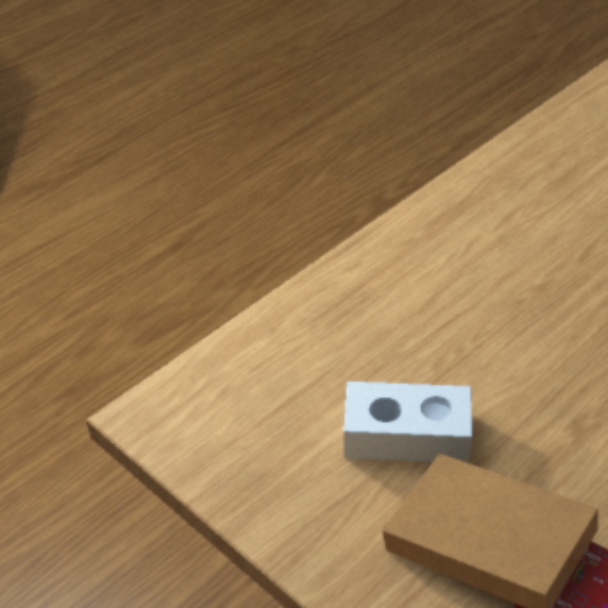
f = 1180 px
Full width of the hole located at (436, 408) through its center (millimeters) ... 29
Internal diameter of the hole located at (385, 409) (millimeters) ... 29
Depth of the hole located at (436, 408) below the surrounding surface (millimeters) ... 10
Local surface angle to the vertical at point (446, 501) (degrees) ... 79
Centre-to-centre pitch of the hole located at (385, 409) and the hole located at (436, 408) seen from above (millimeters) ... 45
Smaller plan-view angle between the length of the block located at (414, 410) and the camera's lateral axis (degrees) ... 4
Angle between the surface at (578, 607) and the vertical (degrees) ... 90
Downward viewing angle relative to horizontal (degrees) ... 45
